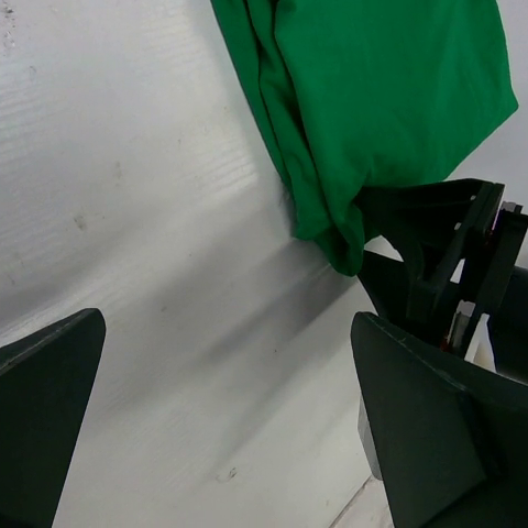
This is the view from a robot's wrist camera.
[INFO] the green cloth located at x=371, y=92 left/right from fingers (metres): right 0.09
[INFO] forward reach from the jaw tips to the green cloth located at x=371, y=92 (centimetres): 18
